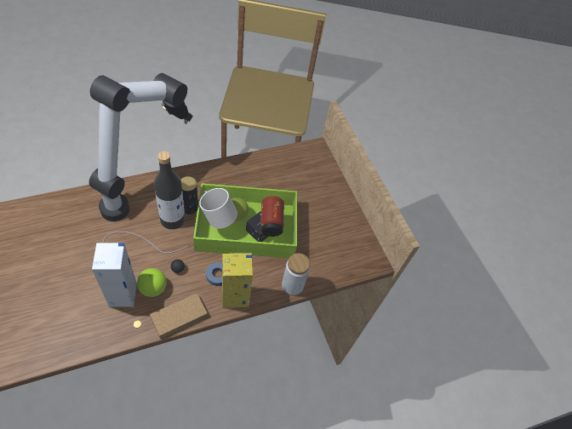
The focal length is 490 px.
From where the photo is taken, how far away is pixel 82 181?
2.645 m

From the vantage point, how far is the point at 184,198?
1460 mm

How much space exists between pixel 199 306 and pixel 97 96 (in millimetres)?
606

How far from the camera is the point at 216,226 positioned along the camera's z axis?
1429 mm

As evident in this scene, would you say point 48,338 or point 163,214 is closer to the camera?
point 48,338

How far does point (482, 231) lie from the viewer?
2768 mm

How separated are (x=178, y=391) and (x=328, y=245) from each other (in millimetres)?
1060

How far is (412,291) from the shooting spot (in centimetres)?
250.2

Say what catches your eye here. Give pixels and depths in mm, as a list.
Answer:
- box (178, 315): 1320 mm
- mug (220, 214): 1389 mm
- bottle (168, 194): 1347 mm

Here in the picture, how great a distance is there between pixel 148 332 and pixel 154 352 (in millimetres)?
945

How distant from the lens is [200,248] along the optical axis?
144.5cm

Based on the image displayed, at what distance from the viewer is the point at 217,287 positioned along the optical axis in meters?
1.405

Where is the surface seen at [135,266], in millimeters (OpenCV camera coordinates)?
(-436, 152, 1411)

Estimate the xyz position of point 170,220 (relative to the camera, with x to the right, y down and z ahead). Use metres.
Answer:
(-0.345, 0.019, 1.455)

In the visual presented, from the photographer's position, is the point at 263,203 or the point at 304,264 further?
the point at 263,203

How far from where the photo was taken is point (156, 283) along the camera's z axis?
131.8 cm

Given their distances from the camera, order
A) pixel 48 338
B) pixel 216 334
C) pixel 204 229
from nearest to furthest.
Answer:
pixel 48 338 < pixel 204 229 < pixel 216 334

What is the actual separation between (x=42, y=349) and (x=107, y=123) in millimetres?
606
